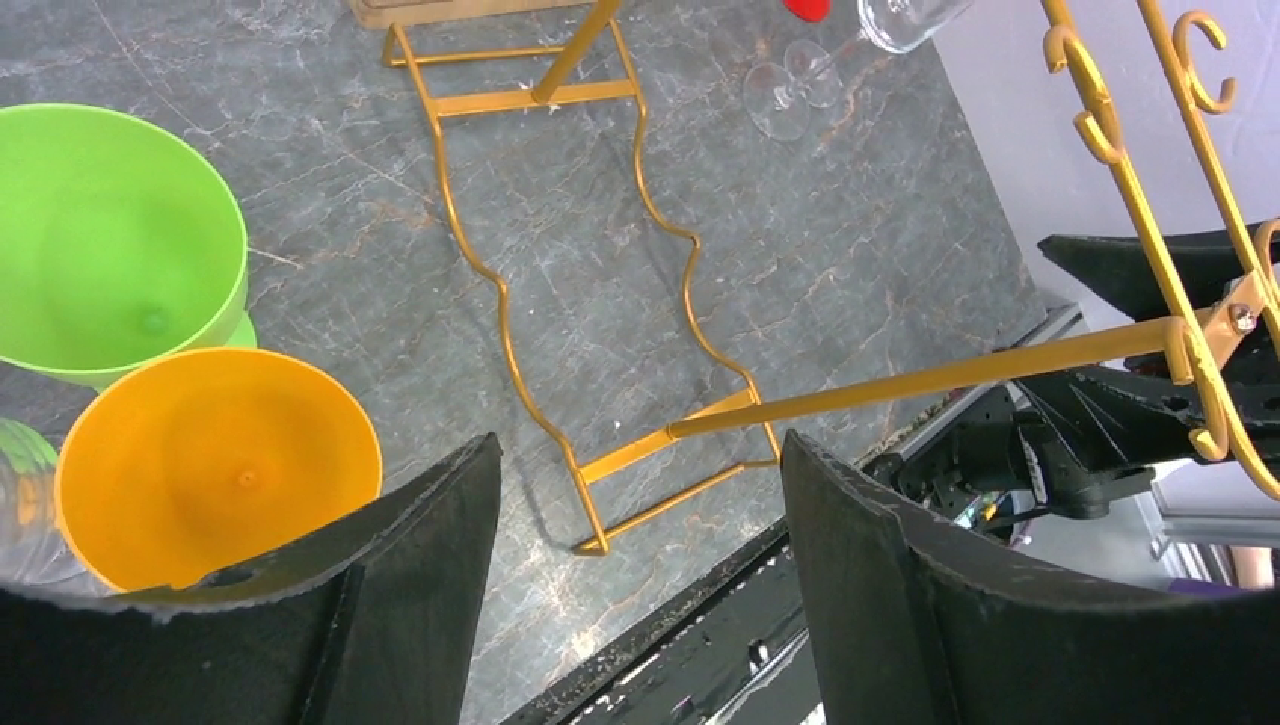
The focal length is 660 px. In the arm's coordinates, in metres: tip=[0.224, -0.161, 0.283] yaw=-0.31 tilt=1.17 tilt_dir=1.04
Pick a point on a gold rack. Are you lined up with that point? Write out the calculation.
Gold rack: pixel (553, 91)
Spot straight below the gripper: (428, 494)
Offset right in the picture ~ 0.047 m
Offset up in the picture ~ 0.245 m
Picture right, in the arm's axes = (cos(yaw), sin(yaw)) = (cos(-0.31), sin(-0.31)) = (0.952, -0.305)
Picture up, in the arm's axes = (-sin(yaw), cos(yaw)) = (0.305, 0.952)
Move = offset right * picture right + offset up * picture up = 0.047 * (0.952, -0.305) + 0.245 * (0.305, 0.952) = (0.119, 0.219) m
New position = tip + move = (0.224, -0.161) + (0.119, 0.219) = (0.343, 0.058) m
Length of the move = sqrt(0.119**2 + 0.219**2) = 0.249 m
Lined up (within 0.02 m)? 0.249 >= 0.02, so no
